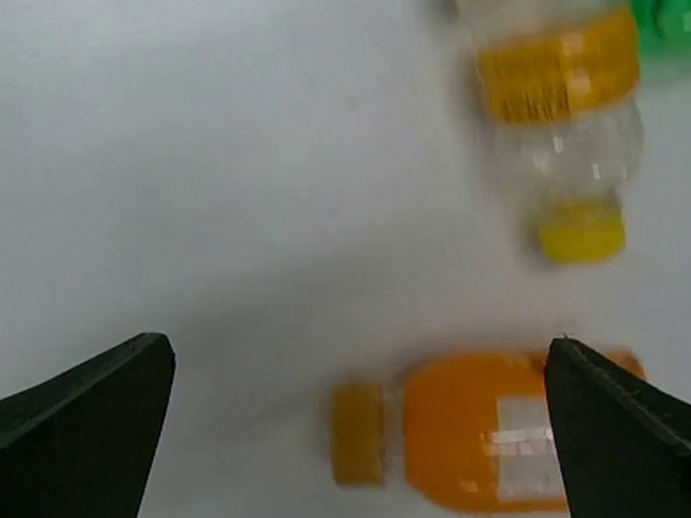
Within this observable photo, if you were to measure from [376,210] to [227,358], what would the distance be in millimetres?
83

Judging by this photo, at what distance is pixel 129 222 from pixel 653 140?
219mm

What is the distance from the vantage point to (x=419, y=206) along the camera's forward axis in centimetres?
27.6

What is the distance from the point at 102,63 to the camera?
24.4 cm

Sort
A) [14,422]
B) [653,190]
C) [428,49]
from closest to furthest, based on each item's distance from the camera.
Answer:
[14,422] → [428,49] → [653,190]

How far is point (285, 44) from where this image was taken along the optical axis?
0.255 meters

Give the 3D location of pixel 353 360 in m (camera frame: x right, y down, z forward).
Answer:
(0.003, 0.042, 0.282)

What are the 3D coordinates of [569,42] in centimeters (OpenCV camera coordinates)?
(7.5, -7.2, 22.7)

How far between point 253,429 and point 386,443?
2.22 inches

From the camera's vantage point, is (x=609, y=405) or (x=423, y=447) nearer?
(x=609, y=405)

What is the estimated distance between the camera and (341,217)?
271 millimetres

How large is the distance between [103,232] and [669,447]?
0.217 m

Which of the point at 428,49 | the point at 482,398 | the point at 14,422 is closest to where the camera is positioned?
the point at 14,422

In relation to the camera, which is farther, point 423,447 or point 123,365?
point 423,447

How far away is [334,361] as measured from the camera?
28.1cm

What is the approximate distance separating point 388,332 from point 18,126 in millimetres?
157

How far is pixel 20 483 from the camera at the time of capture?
9.2cm

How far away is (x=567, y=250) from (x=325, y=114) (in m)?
0.107

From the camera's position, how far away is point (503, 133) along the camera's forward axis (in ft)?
0.853

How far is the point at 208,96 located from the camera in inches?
9.97

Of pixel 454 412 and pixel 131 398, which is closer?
pixel 131 398

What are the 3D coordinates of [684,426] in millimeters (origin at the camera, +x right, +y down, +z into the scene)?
(46, 23, 90)

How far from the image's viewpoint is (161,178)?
0.255 meters
